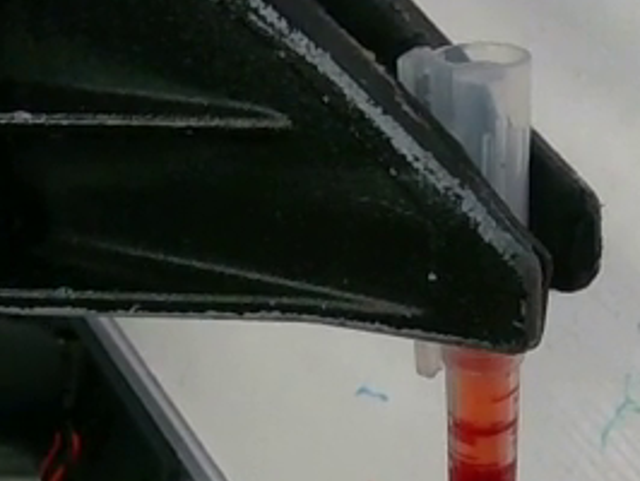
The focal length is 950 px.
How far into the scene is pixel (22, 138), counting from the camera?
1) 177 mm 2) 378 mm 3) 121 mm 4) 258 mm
3
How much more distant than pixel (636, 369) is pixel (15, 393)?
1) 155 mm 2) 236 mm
1
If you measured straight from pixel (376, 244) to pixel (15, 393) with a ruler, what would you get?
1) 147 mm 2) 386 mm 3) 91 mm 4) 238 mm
2
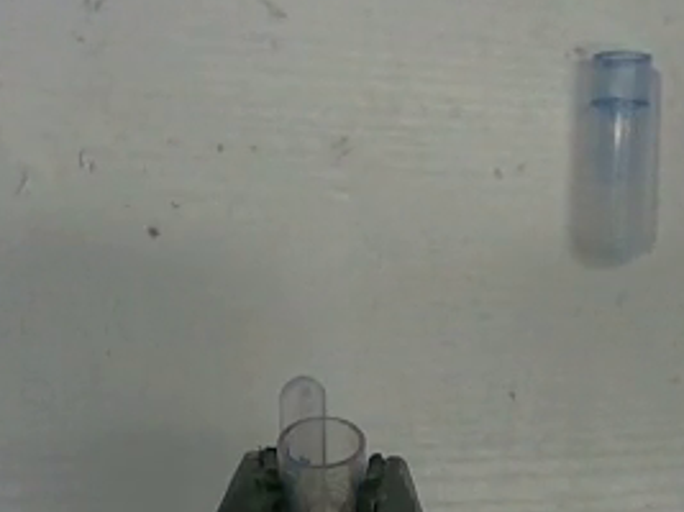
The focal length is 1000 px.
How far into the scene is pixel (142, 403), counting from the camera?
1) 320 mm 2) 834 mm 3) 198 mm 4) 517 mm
3
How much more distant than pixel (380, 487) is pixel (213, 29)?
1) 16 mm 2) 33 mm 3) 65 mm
3
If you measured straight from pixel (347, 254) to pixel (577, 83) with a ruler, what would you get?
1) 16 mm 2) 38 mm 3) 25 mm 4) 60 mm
4
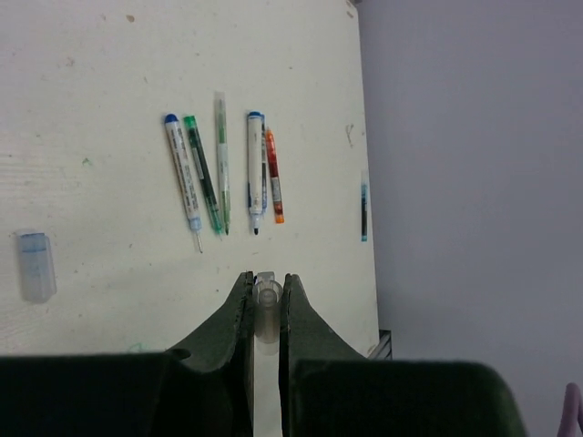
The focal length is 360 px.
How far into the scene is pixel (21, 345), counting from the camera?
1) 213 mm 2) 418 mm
1
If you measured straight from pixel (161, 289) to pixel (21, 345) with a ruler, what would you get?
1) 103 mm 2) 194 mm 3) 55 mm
1
